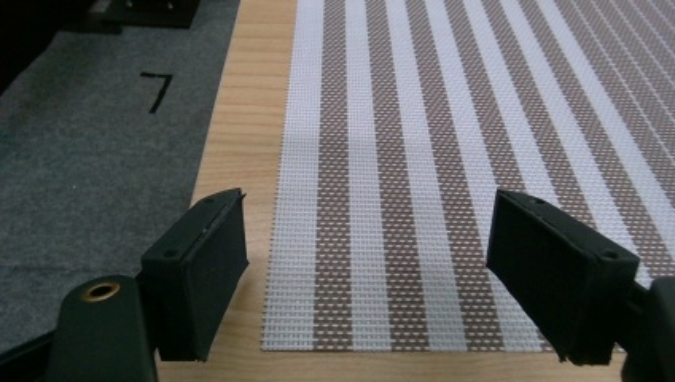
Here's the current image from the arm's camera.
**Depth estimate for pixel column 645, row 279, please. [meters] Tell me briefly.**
Roughly 0.114 metres.

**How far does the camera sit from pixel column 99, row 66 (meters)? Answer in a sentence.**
It's 1.138 metres away.

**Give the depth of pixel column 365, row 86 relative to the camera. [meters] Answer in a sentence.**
That's 0.155 metres.

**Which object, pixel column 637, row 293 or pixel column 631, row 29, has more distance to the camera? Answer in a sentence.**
Pixel column 631, row 29 is further.

